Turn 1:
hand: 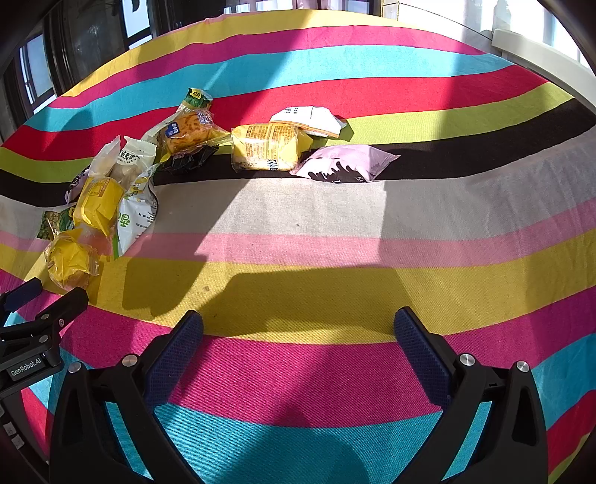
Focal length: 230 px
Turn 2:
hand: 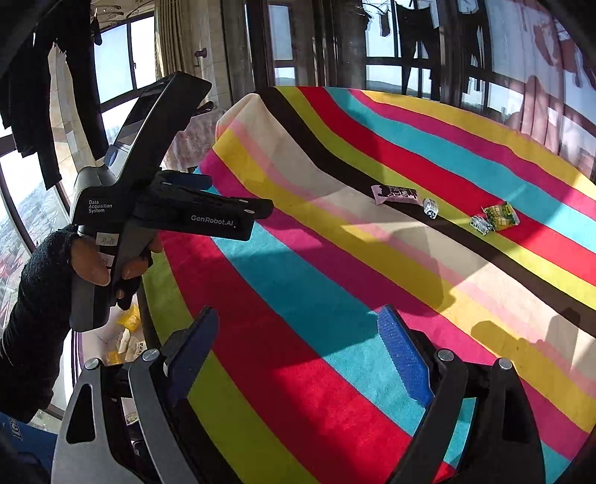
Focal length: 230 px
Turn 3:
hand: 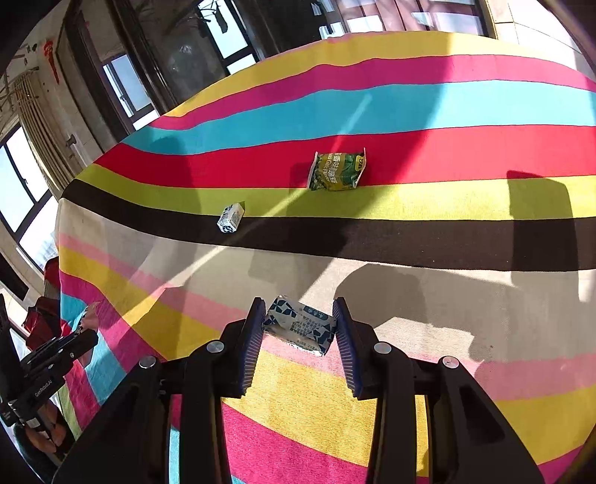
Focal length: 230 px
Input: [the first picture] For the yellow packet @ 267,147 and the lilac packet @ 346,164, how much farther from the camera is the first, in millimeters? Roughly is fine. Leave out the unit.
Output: 23
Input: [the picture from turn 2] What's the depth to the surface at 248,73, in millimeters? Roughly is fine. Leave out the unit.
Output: 1489
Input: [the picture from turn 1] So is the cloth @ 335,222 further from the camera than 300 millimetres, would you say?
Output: No
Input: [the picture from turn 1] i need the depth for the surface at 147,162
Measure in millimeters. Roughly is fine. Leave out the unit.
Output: 179
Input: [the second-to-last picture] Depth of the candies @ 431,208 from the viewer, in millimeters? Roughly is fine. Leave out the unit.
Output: 297
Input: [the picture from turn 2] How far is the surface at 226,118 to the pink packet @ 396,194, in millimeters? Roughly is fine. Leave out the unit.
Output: 327
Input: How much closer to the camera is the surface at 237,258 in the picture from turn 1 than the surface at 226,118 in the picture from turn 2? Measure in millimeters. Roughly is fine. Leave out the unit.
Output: 222
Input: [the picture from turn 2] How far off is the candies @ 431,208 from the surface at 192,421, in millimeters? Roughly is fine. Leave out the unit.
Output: 380
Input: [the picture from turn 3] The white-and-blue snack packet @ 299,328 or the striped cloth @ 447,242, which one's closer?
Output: white-and-blue snack packet
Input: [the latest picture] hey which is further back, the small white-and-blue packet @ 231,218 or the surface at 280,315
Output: small white-and-blue packet @ 231,218
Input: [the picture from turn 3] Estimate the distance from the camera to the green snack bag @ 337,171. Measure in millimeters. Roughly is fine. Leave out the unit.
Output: 215
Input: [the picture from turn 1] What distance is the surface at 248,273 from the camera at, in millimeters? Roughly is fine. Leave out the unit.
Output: 130
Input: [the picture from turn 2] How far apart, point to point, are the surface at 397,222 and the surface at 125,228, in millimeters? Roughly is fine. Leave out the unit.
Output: 308
